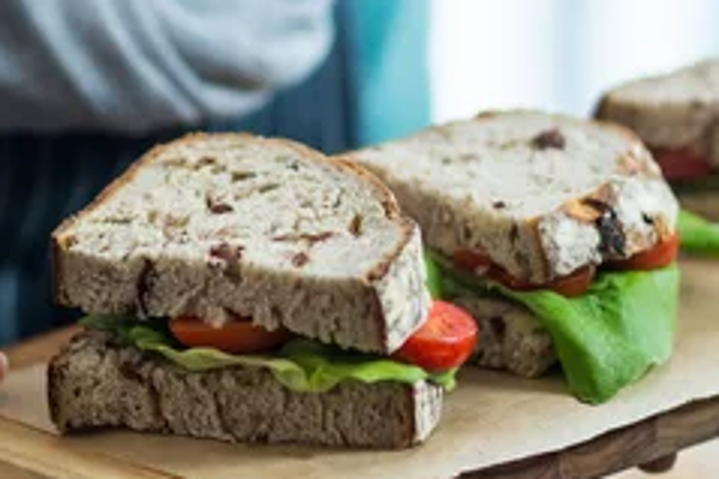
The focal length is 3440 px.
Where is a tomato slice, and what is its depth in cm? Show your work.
Pixel: (227, 335)
Edge pixels: (169, 329), (284, 341)
Span in the image = √((284 - 169)² + (341 - 329)²) = 116 px
Actual span ≈ 3.4 cm
Distance from the camera = focal length · actual span / span in the image = 3440 · 3.4 / 116 = 100.8 cm
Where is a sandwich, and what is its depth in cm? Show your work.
Pixel: (251, 302)
Edge pixels: (52, 269), (473, 335)
Span in the image = √((473 - 52)² + (335 - 269)²) = 426 px
Actual span ≈ 12.7 cm
Distance from the camera = focal length · actual span / span in the image = 3440 · 12.7 / 426 = 102.6 cm
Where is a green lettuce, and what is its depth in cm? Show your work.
Pixel: (278, 363)
Edge pixels: (82, 323), (455, 384)
Span in the image = √((455 - 82)² + (384 - 323)²) = 378 px
Actual span ≈ 11.1 cm
Distance from the camera = focal length · actual span / span in the image = 3440 · 11.1 / 378 = 101.0 cm
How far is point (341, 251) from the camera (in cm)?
102.0
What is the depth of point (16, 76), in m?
1.147
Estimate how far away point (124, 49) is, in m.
1.149
